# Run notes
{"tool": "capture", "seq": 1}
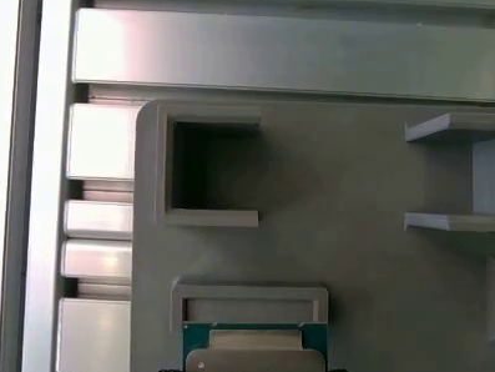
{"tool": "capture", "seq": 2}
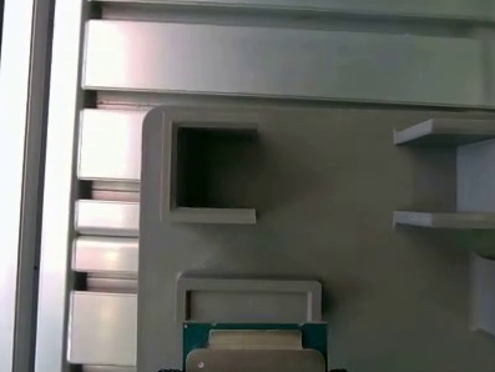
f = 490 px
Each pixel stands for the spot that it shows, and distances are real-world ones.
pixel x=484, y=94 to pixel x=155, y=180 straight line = 15 cm.
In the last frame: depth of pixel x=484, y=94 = 22 cm.
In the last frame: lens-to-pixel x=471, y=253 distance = 21 cm.
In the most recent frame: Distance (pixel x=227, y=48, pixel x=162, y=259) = 10 cm.
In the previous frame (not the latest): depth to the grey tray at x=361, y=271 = 20 cm.
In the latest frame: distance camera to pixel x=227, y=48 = 22 cm.
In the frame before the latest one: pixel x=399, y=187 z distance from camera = 20 cm.
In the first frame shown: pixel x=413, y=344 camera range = 20 cm.
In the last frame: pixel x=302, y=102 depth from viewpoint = 22 cm.
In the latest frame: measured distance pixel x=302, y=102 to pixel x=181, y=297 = 10 cm.
